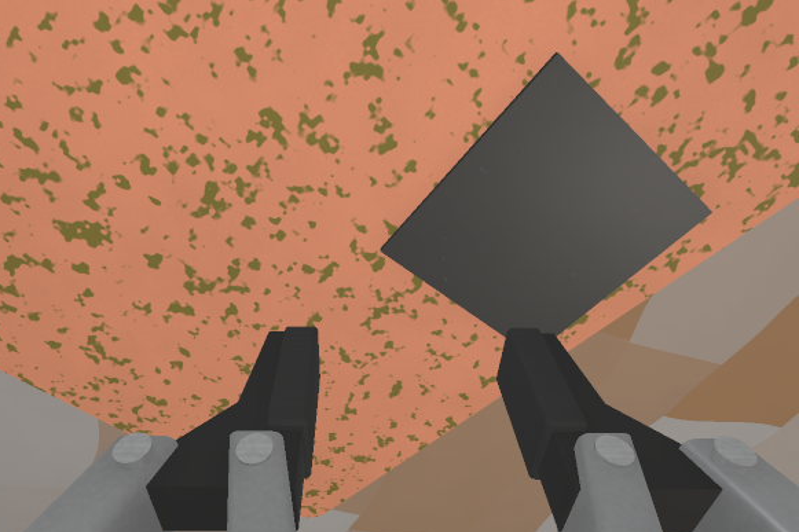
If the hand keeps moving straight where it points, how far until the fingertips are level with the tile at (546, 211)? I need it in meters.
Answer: roughly 0.079 m
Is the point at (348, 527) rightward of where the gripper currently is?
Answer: no
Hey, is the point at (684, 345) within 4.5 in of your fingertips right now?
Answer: no
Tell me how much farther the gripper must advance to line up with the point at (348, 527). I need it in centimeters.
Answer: roughly 7.9 cm
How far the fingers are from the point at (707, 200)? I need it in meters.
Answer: roughly 0.134 m
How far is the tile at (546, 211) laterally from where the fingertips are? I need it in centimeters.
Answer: right by 5.3 cm
